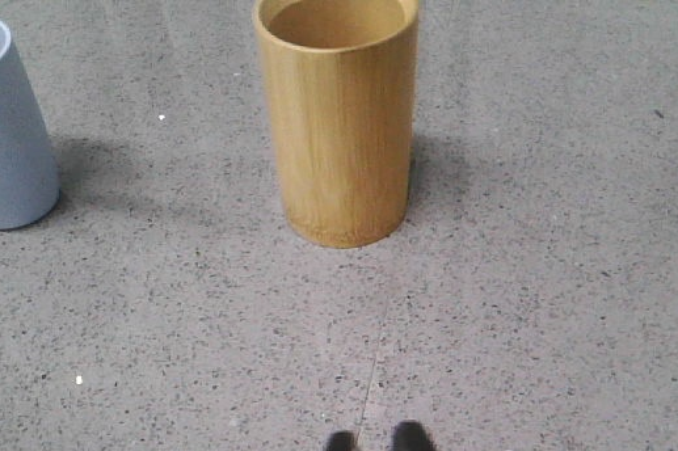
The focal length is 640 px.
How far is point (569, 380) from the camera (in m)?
0.33
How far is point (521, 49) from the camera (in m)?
0.53
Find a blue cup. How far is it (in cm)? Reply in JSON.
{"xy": [7, 173], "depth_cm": 36.6}
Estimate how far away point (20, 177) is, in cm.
37.3
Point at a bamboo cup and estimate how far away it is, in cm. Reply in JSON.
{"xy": [337, 58], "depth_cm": 28.4}
